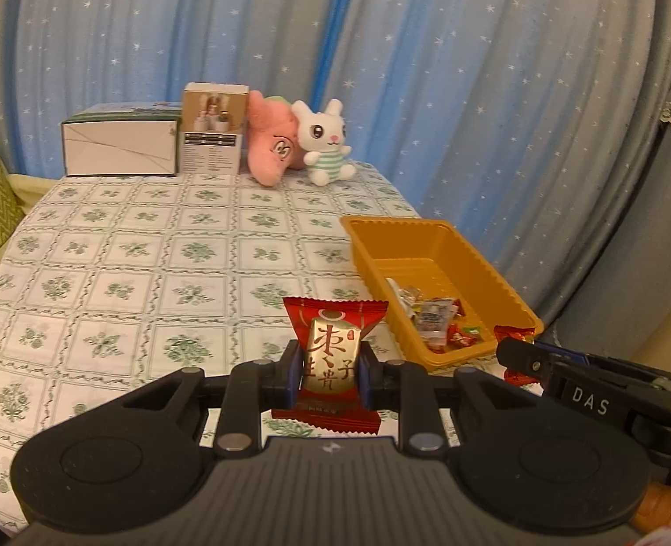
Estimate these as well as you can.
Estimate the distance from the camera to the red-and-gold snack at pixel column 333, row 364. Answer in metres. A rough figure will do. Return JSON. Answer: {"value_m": 0.14}
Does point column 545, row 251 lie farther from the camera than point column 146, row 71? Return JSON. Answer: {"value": true}
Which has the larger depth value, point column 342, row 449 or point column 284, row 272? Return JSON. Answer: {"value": "point column 284, row 272"}
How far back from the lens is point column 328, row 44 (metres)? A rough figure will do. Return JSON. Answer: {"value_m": 0.71}
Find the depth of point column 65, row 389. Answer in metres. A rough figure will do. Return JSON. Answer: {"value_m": 0.23}
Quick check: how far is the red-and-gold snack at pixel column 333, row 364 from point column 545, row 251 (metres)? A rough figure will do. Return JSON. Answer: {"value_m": 1.27}
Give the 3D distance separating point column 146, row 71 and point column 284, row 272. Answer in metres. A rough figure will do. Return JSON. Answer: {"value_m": 0.82}
